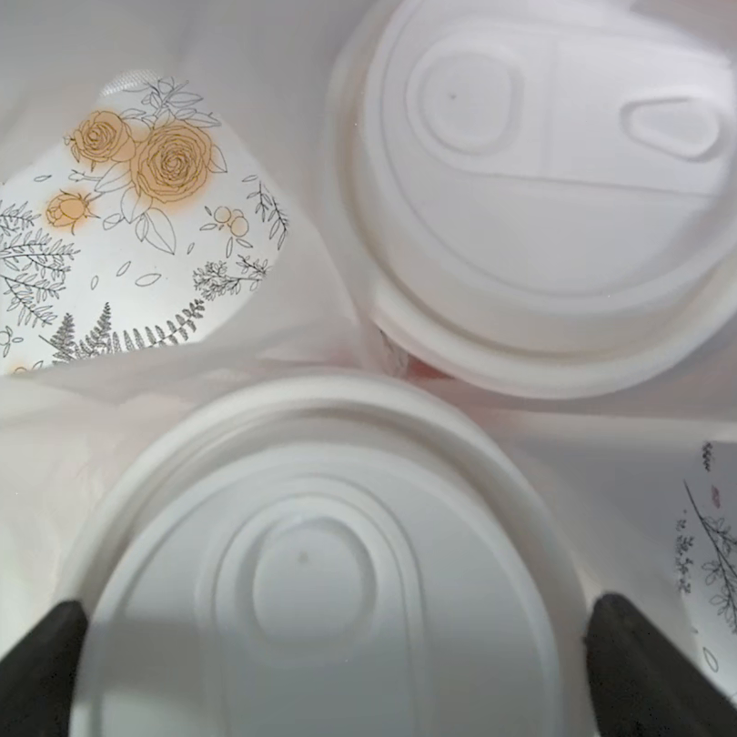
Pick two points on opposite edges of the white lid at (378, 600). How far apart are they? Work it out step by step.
Actual size: about 7.2 cm
Edge pixels: (92, 603), (583, 598)
Apparent size = sqrt((583 - 92)^2 + (603 - 598)^2) = 491 px
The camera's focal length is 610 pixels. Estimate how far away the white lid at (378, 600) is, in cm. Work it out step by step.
Depth = focal length * actual size / apparent size = 610 * 7.2 / 491 = 8.9 cm
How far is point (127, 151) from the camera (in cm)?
31.1
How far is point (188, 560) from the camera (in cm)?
9.0
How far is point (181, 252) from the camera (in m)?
0.30
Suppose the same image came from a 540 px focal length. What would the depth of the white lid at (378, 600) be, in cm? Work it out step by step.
Depth = focal length * actual size / apparent size = 540 * 7.2 / 491 = 7.9 cm
